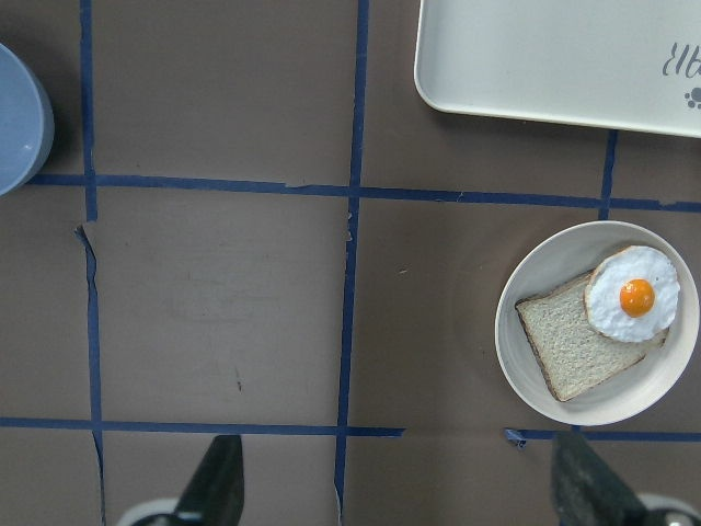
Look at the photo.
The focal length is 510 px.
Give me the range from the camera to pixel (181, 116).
Roughly 44.6 cm from the viewpoint.
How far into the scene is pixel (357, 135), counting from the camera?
Approximately 45.8 cm.
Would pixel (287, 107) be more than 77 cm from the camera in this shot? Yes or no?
No.
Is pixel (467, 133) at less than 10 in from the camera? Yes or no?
No.
